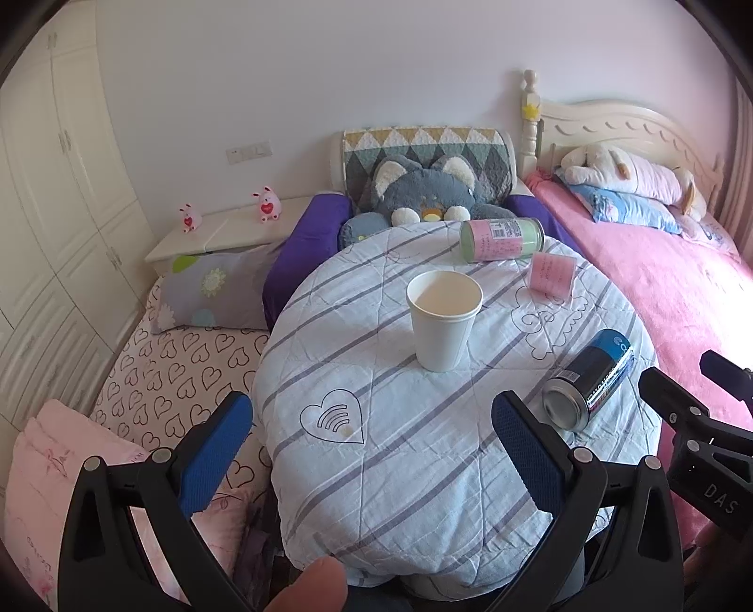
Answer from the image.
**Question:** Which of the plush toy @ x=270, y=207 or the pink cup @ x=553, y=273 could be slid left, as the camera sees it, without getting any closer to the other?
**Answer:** The plush toy

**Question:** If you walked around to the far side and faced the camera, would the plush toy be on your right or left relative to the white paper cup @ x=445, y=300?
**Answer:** Right

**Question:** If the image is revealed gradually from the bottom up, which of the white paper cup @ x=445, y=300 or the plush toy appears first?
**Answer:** The white paper cup

